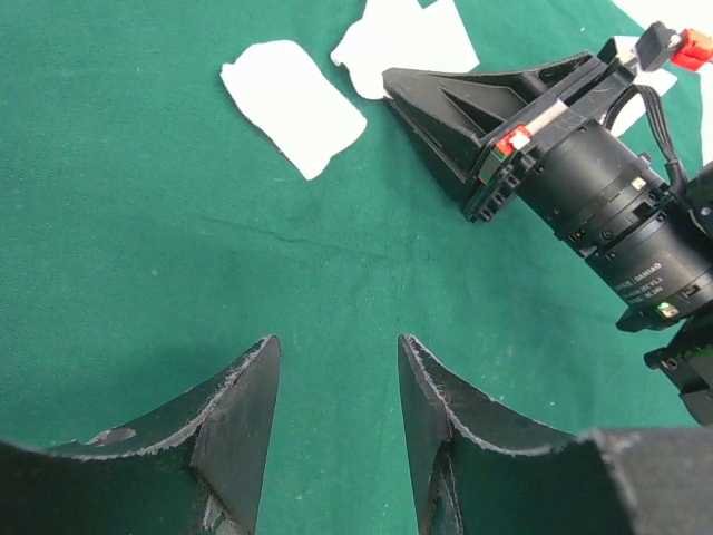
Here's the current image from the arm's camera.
Depth-wise, of pixel [103, 440] and pixel [655, 261], the nearer is pixel [103, 440].
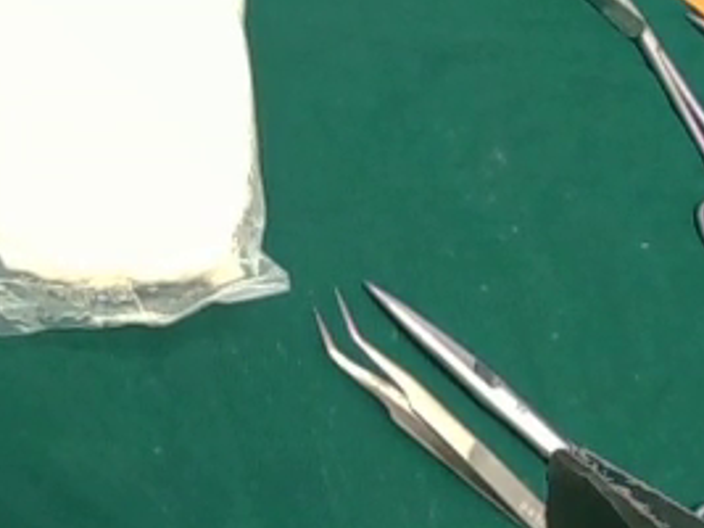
Depth-wise, of pixel [494, 75] and pixel [465, 413], the nearer is pixel [465, 413].
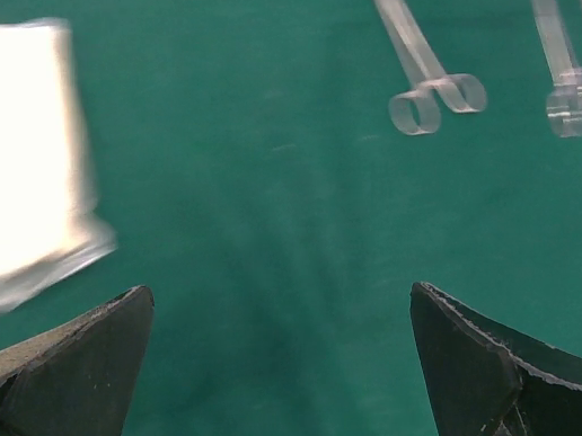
Depth-wise, of pixel [467, 220] and pixel [246, 198], the nearer is pixel [246, 198].
